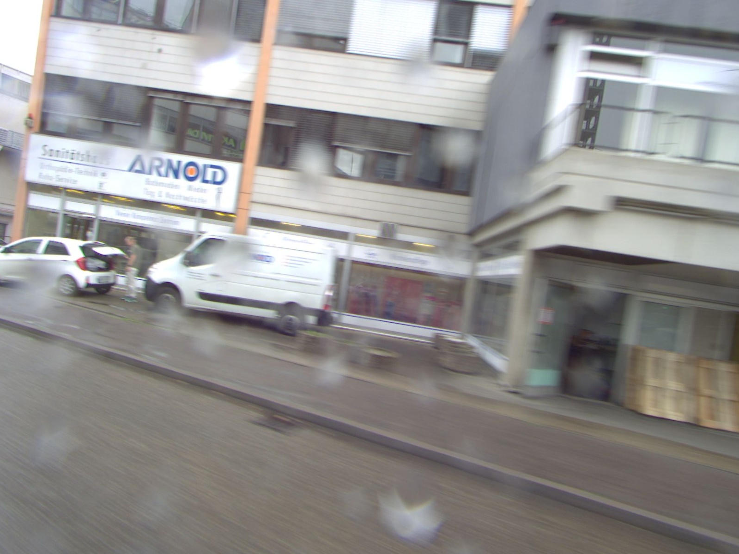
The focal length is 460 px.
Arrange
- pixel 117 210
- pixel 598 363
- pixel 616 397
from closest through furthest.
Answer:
pixel 616 397
pixel 598 363
pixel 117 210

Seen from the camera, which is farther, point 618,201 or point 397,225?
point 397,225

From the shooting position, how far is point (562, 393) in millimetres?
9454

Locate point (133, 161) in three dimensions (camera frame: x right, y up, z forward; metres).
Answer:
(-7.52, 3.53, 14.25)

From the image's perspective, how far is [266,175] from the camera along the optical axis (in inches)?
564

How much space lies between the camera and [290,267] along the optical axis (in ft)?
37.2

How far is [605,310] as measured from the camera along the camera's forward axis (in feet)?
45.0

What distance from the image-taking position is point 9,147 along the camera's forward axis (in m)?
29.0

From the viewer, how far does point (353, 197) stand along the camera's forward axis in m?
14.2

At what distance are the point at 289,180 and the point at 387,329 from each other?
17.9ft

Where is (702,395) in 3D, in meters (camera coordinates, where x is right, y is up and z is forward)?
(6.08, -2.10, 8.63)

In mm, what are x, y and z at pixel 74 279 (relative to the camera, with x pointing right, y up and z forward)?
(-7827, -58, 11718)

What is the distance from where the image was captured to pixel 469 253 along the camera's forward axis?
1430cm

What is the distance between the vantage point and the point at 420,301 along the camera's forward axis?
50.7 ft

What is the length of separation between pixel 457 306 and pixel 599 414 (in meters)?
6.56

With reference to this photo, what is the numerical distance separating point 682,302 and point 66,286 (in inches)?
567

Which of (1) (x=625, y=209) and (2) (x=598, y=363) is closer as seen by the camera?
(1) (x=625, y=209)

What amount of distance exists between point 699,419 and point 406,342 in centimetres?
715

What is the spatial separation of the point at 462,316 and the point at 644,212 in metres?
7.59

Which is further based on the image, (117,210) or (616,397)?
(117,210)

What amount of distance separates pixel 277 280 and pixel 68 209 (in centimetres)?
850

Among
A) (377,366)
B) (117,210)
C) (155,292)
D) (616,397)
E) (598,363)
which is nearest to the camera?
(377,366)

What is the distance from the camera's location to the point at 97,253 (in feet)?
42.7
